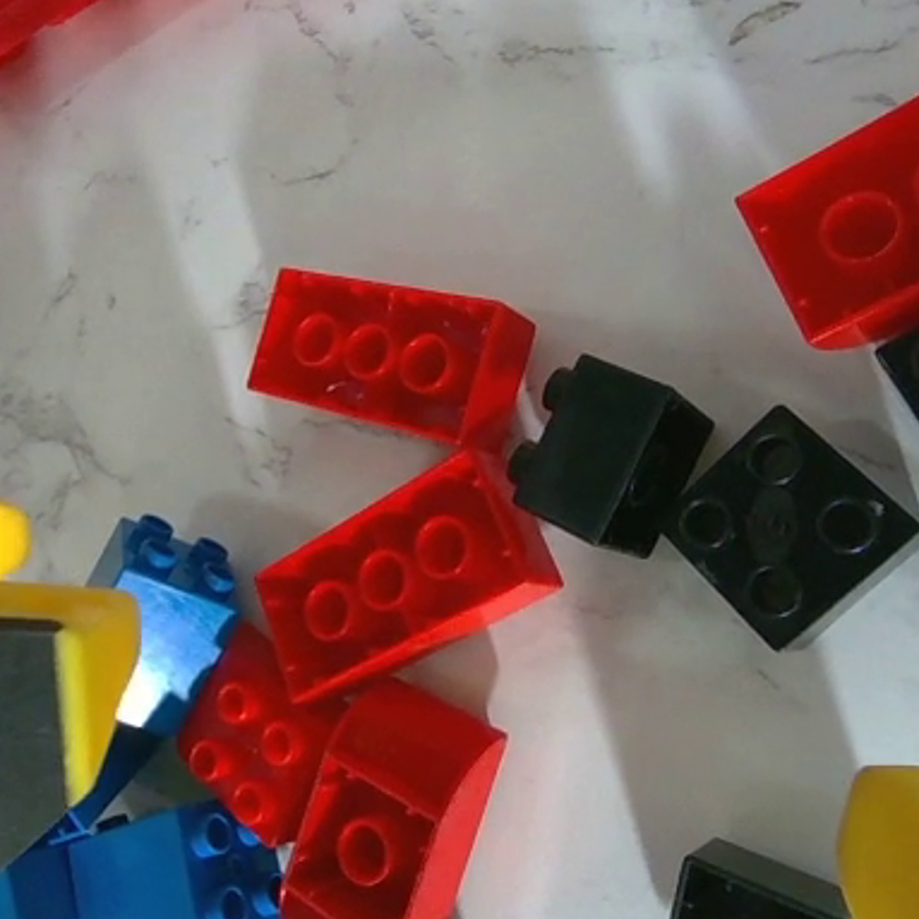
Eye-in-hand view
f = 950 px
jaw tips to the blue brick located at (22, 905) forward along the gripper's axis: 8 cm
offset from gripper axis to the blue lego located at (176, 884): Left by 5 cm; down by 11 cm
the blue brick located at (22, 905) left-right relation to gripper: Left
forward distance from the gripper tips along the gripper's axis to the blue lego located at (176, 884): 8 cm
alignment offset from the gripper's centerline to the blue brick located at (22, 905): Left by 8 cm; down by 12 cm
